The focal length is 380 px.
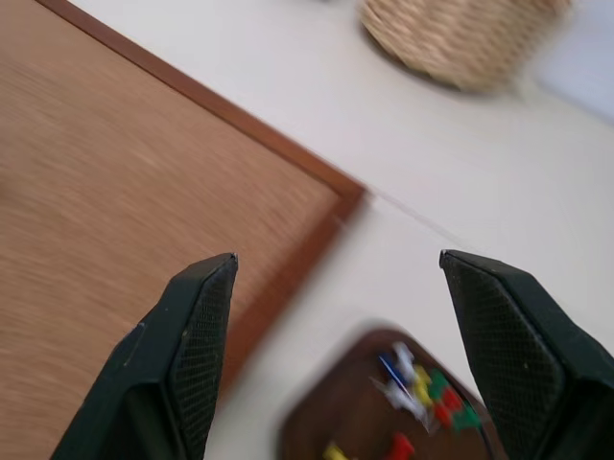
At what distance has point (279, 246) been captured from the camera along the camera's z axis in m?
0.194

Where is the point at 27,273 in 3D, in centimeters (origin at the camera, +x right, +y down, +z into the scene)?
(-11.0, 1.7, 14.9)

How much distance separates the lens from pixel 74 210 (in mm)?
172

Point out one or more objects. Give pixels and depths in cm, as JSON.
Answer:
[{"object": "tray", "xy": [355, 442], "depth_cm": 14.8}]

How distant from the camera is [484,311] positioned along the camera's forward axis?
8.0 centimetres

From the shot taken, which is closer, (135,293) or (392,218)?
(135,293)

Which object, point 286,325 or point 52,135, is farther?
point 52,135

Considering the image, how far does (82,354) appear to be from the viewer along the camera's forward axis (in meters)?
0.137

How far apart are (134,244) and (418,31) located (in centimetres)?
35.2

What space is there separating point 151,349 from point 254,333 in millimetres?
100

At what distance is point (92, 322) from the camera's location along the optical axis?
145 millimetres

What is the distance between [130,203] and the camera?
184mm

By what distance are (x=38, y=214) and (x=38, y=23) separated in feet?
0.552

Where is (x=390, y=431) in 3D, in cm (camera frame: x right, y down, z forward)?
(3.7, 8.3, 15.5)

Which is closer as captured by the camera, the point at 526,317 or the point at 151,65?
the point at 526,317

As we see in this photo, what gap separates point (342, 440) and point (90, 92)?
23.2 cm

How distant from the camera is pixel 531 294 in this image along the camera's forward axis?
7.1 centimetres

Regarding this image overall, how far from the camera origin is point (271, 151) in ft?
0.784
